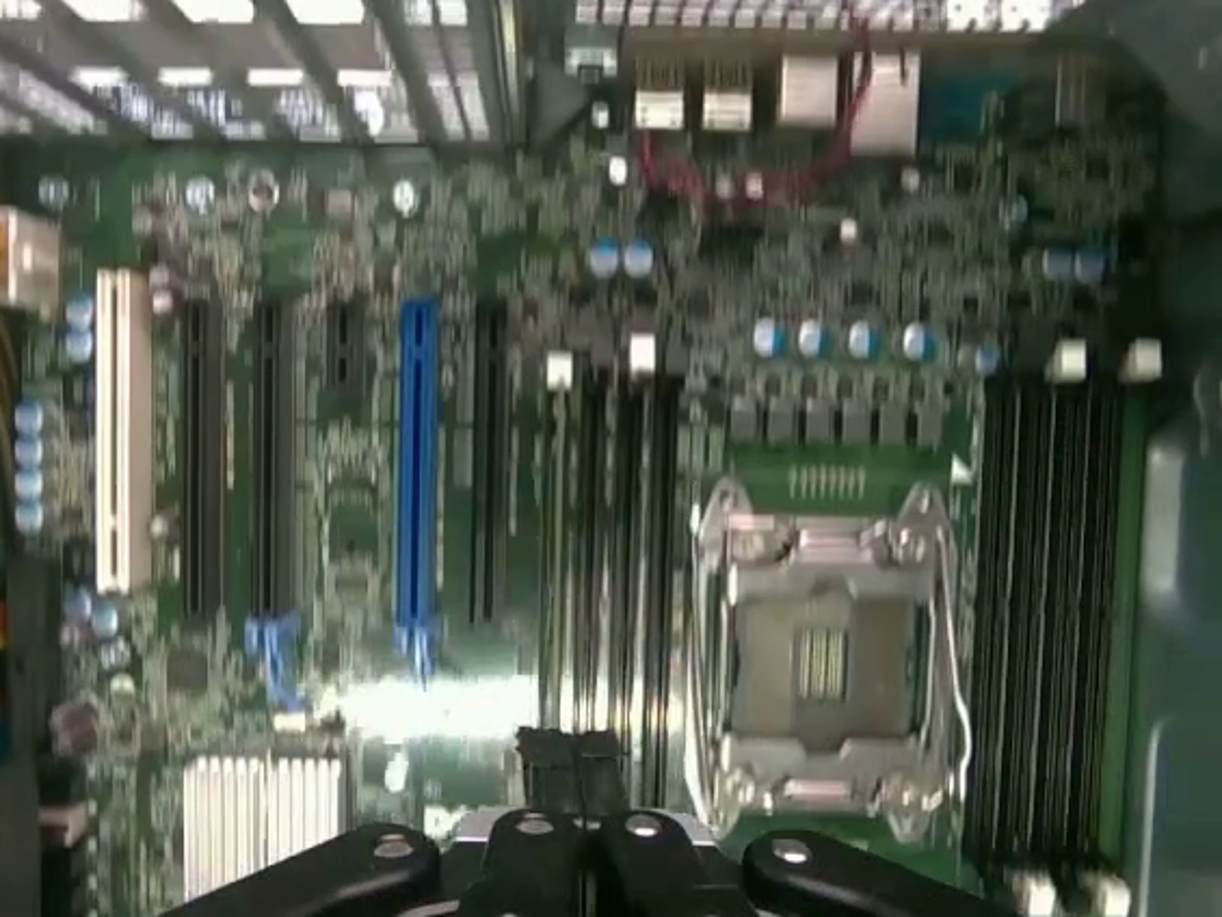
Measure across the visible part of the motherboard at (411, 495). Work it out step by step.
Actual span ≈ 31.6 cm
Opposite edges: (18, 518), (1134, 454)
Span in pixels = √((1134 - 18)² + (518 - 454)²) = 1118 px
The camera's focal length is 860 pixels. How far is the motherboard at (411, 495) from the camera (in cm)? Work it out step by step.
Distance = focal length × actual span / span in pixels = 860 × 31.6 / 1118 = 24.3 cm
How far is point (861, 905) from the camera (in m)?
0.08
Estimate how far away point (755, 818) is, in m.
0.24
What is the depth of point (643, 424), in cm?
23.9
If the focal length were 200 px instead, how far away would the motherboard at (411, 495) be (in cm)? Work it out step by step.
Distance = focal length × actual span / span in pixels = 200 × 31.6 / 1118 = 5.7 cm
